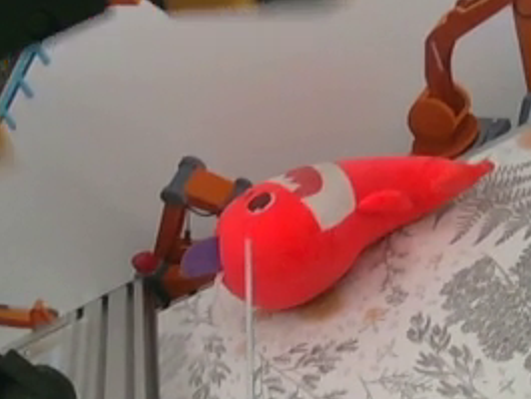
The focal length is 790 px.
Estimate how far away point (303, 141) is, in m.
0.75
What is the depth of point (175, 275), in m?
0.81
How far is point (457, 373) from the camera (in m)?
0.51
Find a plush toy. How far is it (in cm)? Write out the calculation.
Location: (309, 219)
Endpoints: (303, 169), (361, 251)
Span in the image = √((361 − 303)² + (251 − 169)²) = 100 px
Physical span ≈ 7.8 cm
Distance = focal length × physical span ÷ span in the image = 790 × 7.8 ÷ 100 = 61.6 cm
